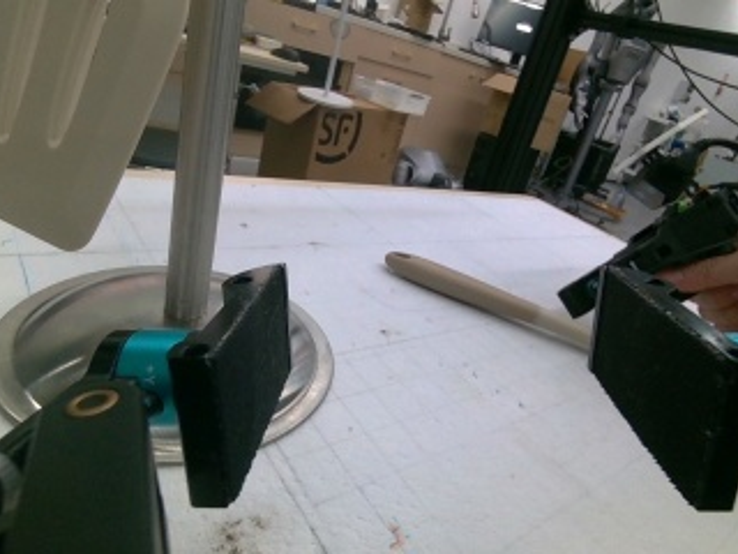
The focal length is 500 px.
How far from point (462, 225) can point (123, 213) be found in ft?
1.10

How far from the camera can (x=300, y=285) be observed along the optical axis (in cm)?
33.3

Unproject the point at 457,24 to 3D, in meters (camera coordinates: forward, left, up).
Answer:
(3.401, -0.613, 1.736)

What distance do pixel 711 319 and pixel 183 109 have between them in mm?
369

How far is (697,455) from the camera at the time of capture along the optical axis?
0.224 ft

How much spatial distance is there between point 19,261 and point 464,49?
3435mm

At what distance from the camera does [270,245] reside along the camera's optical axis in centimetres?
37.3

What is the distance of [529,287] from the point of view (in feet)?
1.43

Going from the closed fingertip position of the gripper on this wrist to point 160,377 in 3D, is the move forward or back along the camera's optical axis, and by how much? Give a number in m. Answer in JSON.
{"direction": "back", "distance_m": 0.035}

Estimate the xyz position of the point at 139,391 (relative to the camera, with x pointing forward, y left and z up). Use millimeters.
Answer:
(70, 31, -16)

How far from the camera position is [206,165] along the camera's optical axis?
8.93 inches

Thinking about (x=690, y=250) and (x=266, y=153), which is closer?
(x=690, y=250)

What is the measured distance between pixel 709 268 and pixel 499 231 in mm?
257

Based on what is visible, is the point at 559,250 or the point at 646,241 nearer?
the point at 646,241

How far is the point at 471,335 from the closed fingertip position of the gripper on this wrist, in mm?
227

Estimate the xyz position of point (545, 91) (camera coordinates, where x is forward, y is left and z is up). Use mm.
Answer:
(1443, -520, 546)

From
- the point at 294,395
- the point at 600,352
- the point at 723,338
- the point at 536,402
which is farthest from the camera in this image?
the point at 536,402

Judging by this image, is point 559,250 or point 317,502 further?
point 559,250

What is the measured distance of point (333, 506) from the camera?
187mm

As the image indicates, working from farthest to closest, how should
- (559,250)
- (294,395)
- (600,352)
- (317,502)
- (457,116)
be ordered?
(457,116), (559,250), (294,395), (317,502), (600,352)

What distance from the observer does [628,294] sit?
0.290ft

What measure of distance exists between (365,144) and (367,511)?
193.8 centimetres

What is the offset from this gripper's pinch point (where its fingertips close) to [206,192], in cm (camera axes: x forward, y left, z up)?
(11.9, 8.9, 4.6)

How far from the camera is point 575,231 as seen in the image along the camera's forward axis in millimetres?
657

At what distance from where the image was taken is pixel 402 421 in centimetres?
23.9

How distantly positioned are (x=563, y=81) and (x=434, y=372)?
3535 millimetres

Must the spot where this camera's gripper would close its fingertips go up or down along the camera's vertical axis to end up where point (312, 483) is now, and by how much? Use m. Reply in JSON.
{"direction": "down", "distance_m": 0.072}
